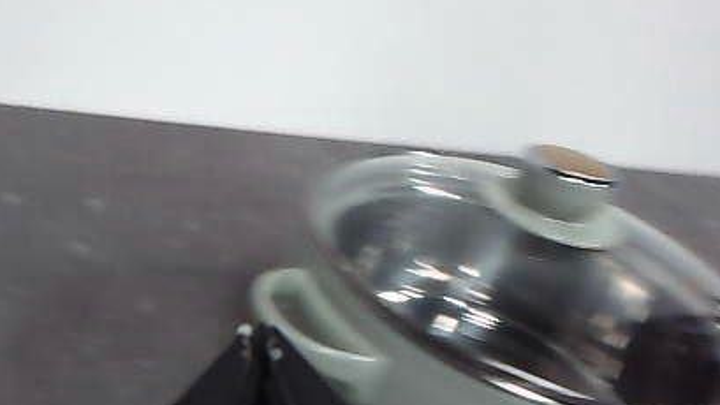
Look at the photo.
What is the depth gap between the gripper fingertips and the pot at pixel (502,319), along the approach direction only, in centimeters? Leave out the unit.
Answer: 33.0
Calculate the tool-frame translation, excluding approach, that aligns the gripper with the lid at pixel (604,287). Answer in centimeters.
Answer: right: 20.6, down: 14.9
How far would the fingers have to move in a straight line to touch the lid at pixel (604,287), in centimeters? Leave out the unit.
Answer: 40.3
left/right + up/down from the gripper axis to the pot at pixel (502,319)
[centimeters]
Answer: right: 15.3, down: 18.0
